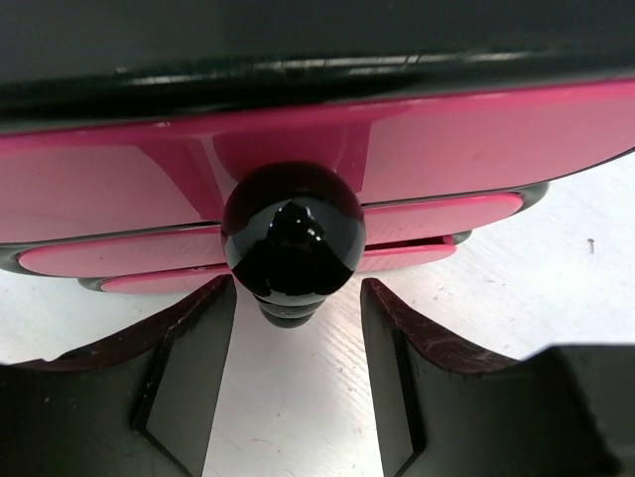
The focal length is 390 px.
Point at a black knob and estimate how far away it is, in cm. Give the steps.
Position in the image: (294, 233)
Opposite edges: (239, 183), (340, 285)
Size in the image = sqrt((340 - 239)**2 + (285 - 183)**2) = 144 px
Actual size ~ 3.0 cm
Depth = focal length * actual size / size in the image = 390 * 3.0 / 144 = 8.1 cm
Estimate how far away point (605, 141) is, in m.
0.091
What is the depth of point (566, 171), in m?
0.108
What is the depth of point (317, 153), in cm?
7.6
